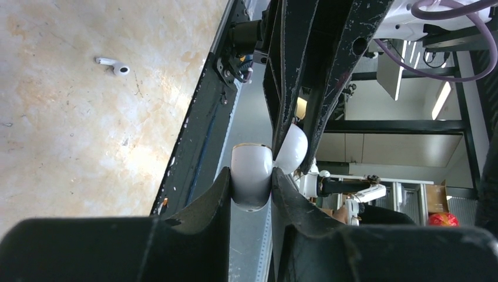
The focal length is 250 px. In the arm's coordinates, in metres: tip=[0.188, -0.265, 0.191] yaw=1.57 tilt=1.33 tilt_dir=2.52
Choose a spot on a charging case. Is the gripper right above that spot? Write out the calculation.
Charging case: pixel (251, 167)
Where the gripper would land: (62, 165)
Offset right in the picture ≈ -0.022 m (measured in the arm's xy plane; from this camera angle, the point appears right of the landing spot)
Offset up in the picture ≈ 0.005 m
Picture right, in the arm's axes = (cos(yaw), sin(yaw)) = (cos(1.57), sin(1.57)) = (0.001, 1.000)
Picture up, in the arm's axes = (-sin(yaw), cos(yaw)) = (-1.000, 0.001)
Move = offset right * picture right + offset up * picture up = -0.022 * (0.001, 1.000) + 0.005 * (-1.000, 0.001) = (-0.005, -0.022) m
New position = tip + move = (0.188, -0.265) + (-0.005, -0.022) = (0.183, -0.287) m
Length of the move = sqrt((-0.005)^2 + (-0.022)^2) = 0.023 m
Lined up (within 0.02 m)? 0.023 >= 0.02, so no
